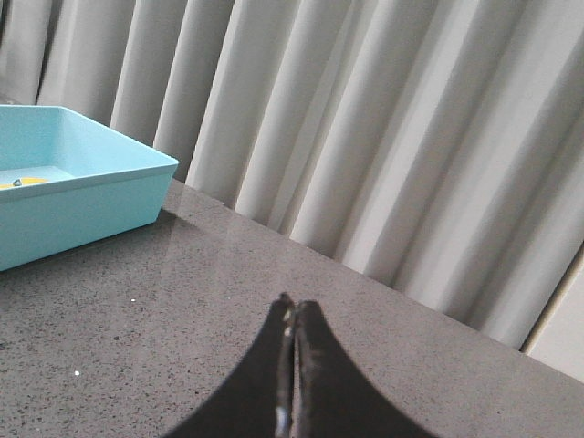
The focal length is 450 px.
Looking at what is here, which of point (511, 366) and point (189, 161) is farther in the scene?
point (189, 161)

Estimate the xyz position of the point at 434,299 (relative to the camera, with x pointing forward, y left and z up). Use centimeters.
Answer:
(74.2, -23.1, -15.0)

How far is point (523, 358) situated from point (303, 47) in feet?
1.96

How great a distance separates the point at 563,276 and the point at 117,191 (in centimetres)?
64.8

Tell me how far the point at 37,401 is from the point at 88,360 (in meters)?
0.06

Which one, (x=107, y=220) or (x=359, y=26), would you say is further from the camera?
(x=359, y=26)

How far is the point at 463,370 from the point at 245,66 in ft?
1.98

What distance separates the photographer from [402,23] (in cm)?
67.7

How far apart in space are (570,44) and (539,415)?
48.0cm

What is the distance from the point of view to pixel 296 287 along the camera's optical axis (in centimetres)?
64.6

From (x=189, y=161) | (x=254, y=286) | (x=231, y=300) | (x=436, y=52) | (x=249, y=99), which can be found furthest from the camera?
(x=189, y=161)

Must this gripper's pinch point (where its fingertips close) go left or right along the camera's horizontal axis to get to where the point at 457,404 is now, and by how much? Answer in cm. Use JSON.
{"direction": "right", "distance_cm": 18.6}

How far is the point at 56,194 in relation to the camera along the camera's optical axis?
1.555ft

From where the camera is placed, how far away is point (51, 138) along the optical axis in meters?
0.73

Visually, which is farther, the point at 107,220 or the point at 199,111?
the point at 199,111

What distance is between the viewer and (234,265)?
2.117 ft

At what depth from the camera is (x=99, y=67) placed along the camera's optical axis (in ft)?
3.08

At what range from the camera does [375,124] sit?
2.432 feet

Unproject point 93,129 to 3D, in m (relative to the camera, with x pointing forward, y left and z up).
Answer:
(0.704, 0.316, 0.125)

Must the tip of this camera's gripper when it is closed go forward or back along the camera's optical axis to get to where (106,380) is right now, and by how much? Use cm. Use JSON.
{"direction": "forward", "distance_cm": 26.6}

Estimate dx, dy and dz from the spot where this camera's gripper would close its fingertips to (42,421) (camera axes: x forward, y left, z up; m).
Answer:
(0.212, 0.186, -0.123)

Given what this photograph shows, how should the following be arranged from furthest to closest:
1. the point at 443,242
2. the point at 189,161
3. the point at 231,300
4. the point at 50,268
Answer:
the point at 189,161 > the point at 443,242 > the point at 231,300 > the point at 50,268

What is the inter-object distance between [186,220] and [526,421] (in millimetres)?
545

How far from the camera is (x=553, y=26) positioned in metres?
0.61

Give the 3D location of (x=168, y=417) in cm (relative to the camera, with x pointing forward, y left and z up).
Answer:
(37.0, 10.4, -17.1)

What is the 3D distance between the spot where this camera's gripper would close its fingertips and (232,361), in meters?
0.37

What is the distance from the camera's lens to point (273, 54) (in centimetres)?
81.1
